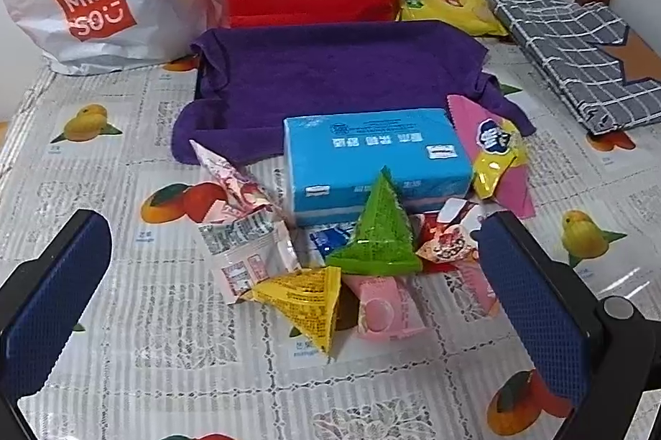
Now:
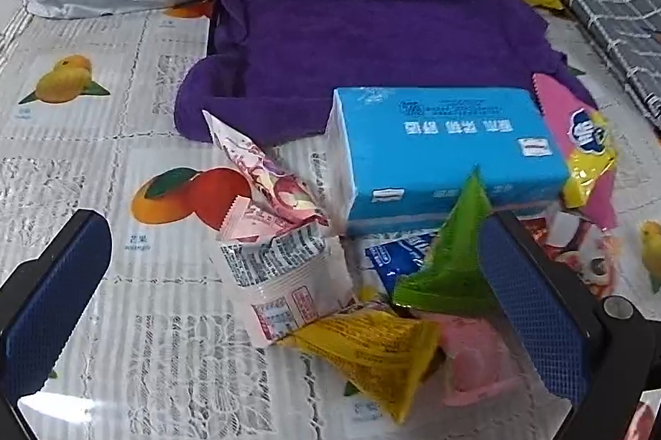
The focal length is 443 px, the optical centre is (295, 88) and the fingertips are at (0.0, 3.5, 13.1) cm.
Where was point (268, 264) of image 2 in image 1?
[231, 240]
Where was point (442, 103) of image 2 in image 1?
[365, 124]
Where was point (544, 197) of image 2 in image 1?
[455, 192]
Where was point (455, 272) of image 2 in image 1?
[366, 243]
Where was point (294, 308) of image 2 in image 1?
[250, 269]
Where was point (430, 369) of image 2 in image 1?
[349, 316]
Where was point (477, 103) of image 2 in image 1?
[395, 121]
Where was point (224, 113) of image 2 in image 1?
[206, 141]
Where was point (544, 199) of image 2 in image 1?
[455, 193]
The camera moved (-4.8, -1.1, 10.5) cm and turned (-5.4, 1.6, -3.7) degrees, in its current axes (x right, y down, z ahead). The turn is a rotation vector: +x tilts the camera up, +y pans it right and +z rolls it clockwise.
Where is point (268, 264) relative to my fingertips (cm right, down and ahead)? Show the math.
Same point in image 1: (231, 240)
Lens distortion: small
With the camera's turn undone = (231, 240) rotated by (5.4, -1.6, 3.7) degrees = (212, 191)
Disparity in y = 191 - 264 = -73 px
Pixels from centre = 191 - 88 = 103 px
Depth = (focal length · move down - pixels from centre · move ahead) / disparity = (443 · (-1.1) - 103 · 10.5) / (-73) = (-487.3 - 1081.5) / (-73) = -1568.8 / (-73) = 21.5 cm
Right of the camera ≈ -1.4 cm
Down from the camera ≈ 9.1 cm
Offset = (right, down, depth) - fingertips = (-1.4, 9.1, 21.5) - (0.0, 3.5, 13.1) = (-1.4, 5.6, 8.4) cm
Is that point where the fingertips would close? no
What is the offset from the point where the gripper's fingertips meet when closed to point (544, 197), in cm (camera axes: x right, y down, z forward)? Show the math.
Same point in image 1: (455, 192)
Lens distortion: too large to triangulate
Depth by eye ≈ 26.3 cm
Right of the camera ≈ 17.2 cm
Down from the camera ≈ 7.5 cm
Offset = (right, down, depth) - fingertips = (17.2, 7.5, 26.3) - (0.0, 3.5, 13.1) = (17.2, 4.0, 13.2) cm
Is that point where the fingertips would close? no
